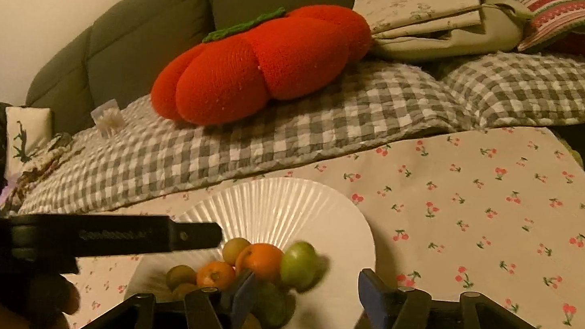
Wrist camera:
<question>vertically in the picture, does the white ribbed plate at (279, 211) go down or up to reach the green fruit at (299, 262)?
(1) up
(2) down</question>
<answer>2</answer>
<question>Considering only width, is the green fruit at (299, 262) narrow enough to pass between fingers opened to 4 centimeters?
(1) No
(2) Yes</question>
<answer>2</answer>
